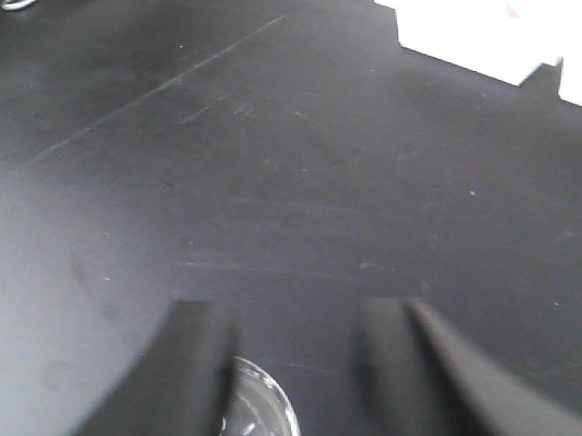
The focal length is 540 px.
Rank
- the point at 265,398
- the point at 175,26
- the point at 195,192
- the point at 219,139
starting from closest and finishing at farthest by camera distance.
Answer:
the point at 265,398 → the point at 195,192 → the point at 219,139 → the point at 175,26

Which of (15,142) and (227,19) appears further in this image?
(227,19)

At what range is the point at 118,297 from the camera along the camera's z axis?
359 mm

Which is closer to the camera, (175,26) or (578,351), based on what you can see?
(578,351)

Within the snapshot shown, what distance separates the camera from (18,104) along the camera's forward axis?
0.541m

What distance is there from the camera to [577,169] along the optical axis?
15.23 inches

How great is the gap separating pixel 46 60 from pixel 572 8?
1.714ft

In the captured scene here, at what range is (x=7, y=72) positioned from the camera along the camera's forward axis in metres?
0.591

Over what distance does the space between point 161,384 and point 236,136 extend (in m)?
0.391

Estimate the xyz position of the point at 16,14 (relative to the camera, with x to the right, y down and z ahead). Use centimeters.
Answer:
(-35.6, -26.5, 69.8)

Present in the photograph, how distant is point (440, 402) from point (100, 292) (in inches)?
12.63

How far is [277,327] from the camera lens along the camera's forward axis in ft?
1.077

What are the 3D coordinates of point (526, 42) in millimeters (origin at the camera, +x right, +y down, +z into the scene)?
(176, -132, 400)

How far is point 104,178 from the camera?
1.458ft

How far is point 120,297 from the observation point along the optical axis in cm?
35.9

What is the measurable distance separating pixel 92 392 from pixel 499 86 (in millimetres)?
394

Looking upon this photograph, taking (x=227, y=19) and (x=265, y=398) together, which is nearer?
(x=265, y=398)

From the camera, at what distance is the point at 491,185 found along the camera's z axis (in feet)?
1.270

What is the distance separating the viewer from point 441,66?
0.498 meters

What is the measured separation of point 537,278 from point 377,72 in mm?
255

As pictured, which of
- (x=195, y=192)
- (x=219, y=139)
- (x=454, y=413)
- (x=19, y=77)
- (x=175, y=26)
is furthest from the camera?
(x=175, y=26)

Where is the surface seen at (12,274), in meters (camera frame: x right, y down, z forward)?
(-0.195, 0.040, 0.384)

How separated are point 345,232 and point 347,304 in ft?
0.194
